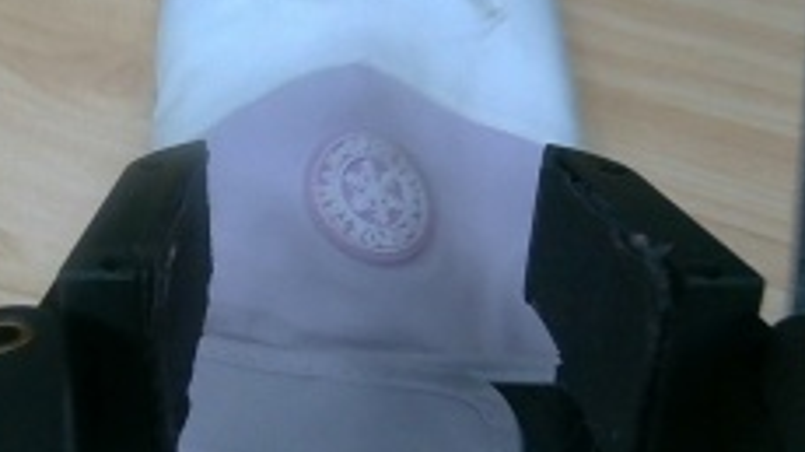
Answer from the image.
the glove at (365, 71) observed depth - 18 cm
